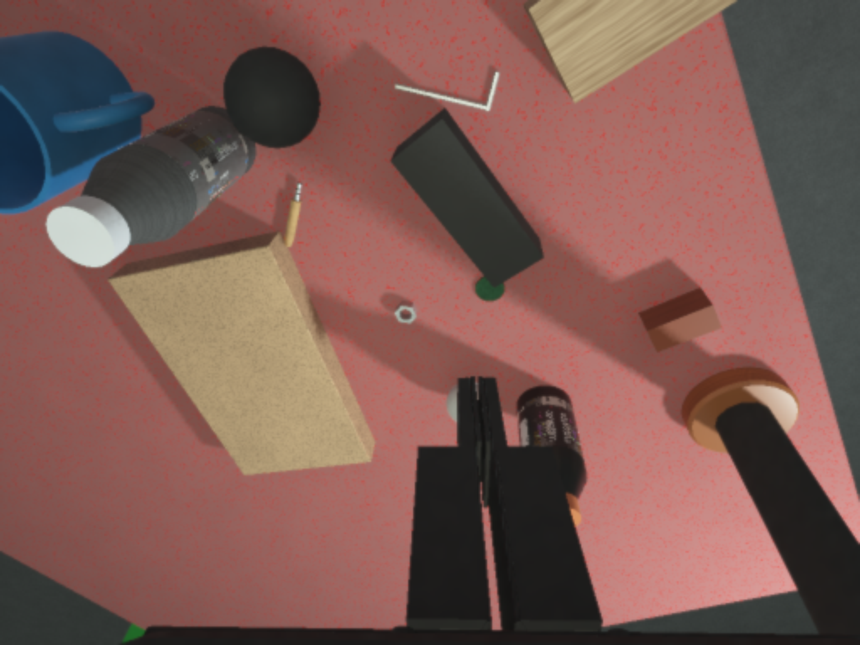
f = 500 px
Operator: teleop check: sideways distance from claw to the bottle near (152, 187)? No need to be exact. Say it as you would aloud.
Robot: Left: sixteen centimetres
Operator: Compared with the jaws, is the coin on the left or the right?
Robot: Right
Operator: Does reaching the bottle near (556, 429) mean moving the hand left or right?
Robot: Right
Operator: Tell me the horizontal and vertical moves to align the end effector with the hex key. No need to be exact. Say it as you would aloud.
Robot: Left: one centimetre; up: eight centimetres
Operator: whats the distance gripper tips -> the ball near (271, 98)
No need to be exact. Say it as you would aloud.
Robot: Twenty-two centimetres
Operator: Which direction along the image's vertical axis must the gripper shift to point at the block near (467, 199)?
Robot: Up
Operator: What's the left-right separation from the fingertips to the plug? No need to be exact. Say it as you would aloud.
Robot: Left: twelve centimetres
